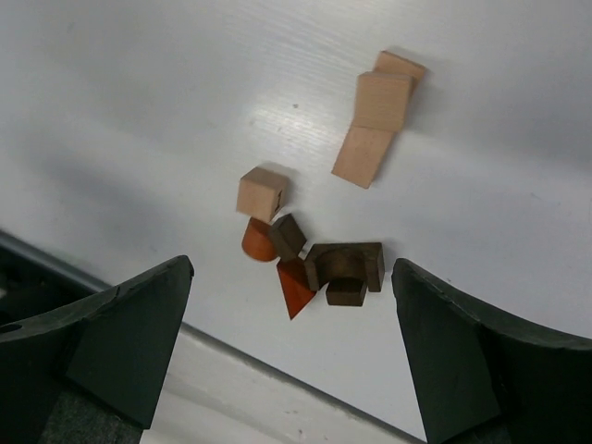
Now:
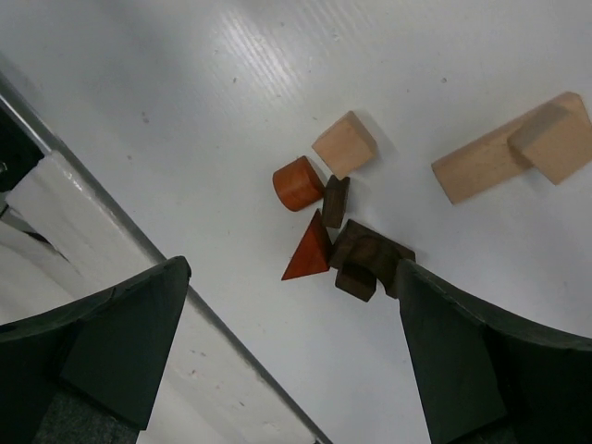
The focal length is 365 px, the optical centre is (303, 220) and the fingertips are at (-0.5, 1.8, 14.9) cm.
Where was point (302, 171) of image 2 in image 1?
[254, 230]
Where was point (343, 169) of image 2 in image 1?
[265, 214]
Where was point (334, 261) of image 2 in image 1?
[312, 285]
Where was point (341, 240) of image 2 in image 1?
[307, 265]
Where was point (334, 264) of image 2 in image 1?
[314, 287]
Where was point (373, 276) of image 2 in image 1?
[357, 280]
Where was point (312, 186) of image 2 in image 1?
[264, 237]
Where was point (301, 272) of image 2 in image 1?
[298, 306]
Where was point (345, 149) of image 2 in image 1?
[254, 200]
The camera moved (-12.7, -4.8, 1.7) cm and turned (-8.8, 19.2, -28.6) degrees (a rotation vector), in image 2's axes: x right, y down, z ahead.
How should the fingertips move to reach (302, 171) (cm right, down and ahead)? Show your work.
In image 1: (254, 230)
Lens distortion: small
Corrected for the turn = (254, 230) rotated by (8.8, -19.2, 28.6) degrees = (138, 113)
Shift in x = 138 - 302 = -164 px
Pixels from centre = 138 - 303 = -165 px
Depth = (focal length * move right - pixels from centre * move ahead) / shift = (365 * (-12.7) - (-165) * 1.7) / (-164) = (-4635.5 - (-280.5)) / (-164) = -4355 / (-164) = 26.6 cm
Right of the camera = (x - centre x) * depth / focal length = (302 - 303) * 26.6 / 365 = -0.1 cm
Down from the camera = (y - centre y) * depth / focal length = (171 - 220) * 26.6 / 365 = -3.6 cm
From the fingertips = (right, down, depth) - fingertips = (-0.1, -3.6, 26.6) - (-0.5, 1.8, 14.9) = (0.4, -5.4, 11.7) cm
Between the fingers? no
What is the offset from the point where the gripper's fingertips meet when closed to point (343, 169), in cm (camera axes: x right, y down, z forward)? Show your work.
In image 1: (265, 214)
Lens distortion: small
Corrected for the turn = (265, 214) rotated by (8.8, -19.2, 28.6) degrees = (159, 104)
Shift in x = 159 - 343 = -184 px
Pixels from centre = 159 - 303 = -144 px
Depth = (focal length * move right - pixels from centre * move ahead) / shift = (365 * (-12.7) - (-144) * 1.7) / (-184) = (-4635.5 - (-244.8)) / (-184) = -4390.7 / (-184) = 23.9 cm
Right of the camera = (x - centre x) * depth / focal length = (343 - 303) * 23.9 / 365 = 2.6 cm
Down from the camera = (y - centre y) * depth / focal length = (169 - 220) * 23.9 / 365 = -3.3 cm
From the fingertips = (right, down, depth) - fingertips = (2.6, -3.3, 23.9) - (-0.5, 1.8, 14.9) = (3.1, -5.1, 9.0) cm
Between the fingers? no
